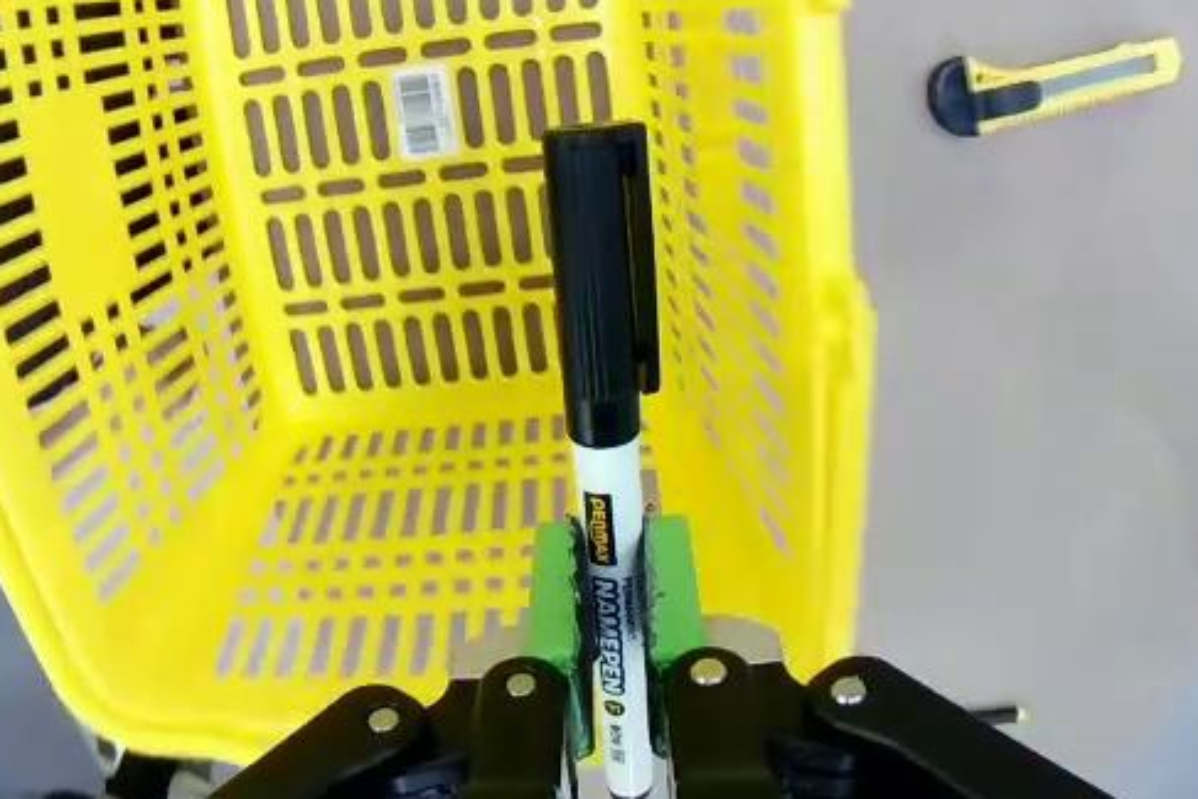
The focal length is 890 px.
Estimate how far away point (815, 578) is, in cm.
23.4
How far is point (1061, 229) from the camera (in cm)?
39.4
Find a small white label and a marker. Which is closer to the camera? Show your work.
Small white label: at (419, 84), depth ~ 36.7 cm
Marker: at (599, 168), depth ~ 12.3 cm
Compare the depths: 12.3 < 36.7
Closer to the camera: marker
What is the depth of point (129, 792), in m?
1.413
